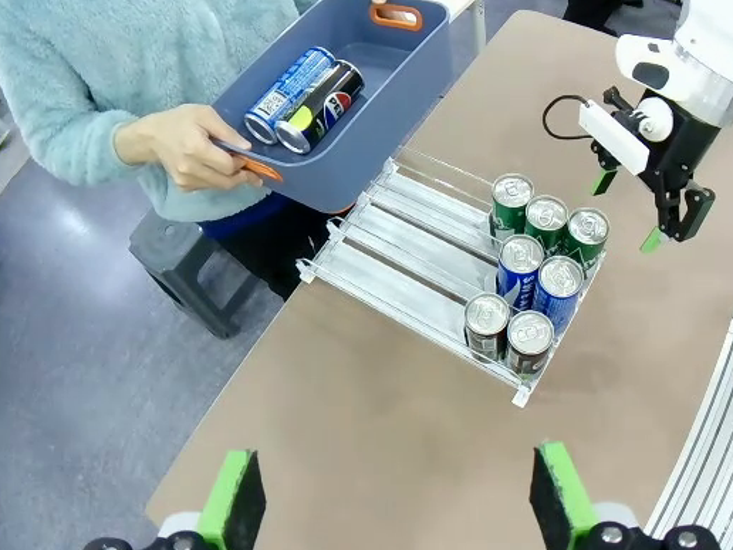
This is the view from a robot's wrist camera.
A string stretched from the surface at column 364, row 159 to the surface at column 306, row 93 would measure 4.4 inches.
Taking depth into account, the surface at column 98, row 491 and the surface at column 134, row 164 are 62.7 inches apart.
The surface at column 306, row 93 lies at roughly 22.5 inches from the camera.
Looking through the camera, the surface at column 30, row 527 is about 62.7 inches away.
